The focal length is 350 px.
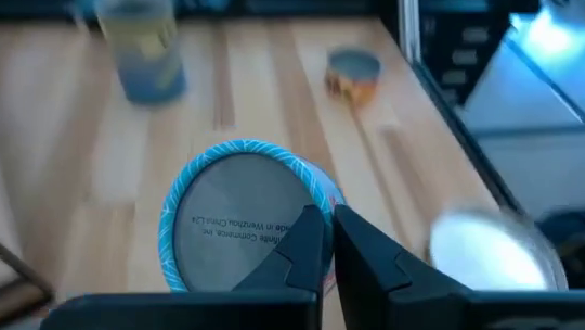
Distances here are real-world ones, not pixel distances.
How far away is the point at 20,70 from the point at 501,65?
218.4 cm

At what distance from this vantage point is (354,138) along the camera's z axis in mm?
361

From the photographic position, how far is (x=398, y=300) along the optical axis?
0.183 ft

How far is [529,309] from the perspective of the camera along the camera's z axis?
0.04 meters

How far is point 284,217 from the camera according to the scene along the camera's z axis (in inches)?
4.70

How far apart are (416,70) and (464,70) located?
217 mm

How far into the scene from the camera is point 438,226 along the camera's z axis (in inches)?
7.49

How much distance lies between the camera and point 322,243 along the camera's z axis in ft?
0.26

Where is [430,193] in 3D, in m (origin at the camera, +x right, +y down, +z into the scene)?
(0.128, 0.026, 0.323)

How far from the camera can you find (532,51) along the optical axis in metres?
2.02

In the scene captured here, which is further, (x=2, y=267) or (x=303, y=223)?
(x=2, y=267)

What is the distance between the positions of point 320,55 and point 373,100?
0.329 feet

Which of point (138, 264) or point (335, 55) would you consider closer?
point (138, 264)

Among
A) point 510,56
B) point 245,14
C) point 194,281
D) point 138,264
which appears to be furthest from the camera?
point 510,56

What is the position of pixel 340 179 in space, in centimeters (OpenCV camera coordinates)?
(4.5, 1.3, 32.6)

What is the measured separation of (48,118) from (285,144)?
0.778 ft

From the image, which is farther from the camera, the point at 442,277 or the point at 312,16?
the point at 312,16

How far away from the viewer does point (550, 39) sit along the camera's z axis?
2.13 metres

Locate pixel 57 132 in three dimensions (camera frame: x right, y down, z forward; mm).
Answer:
(-226, -31, 336)

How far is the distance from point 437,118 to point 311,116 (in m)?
0.14

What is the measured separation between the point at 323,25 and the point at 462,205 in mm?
319

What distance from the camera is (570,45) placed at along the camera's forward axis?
82.53 inches

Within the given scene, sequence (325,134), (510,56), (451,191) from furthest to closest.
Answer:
1. (510,56)
2. (325,134)
3. (451,191)
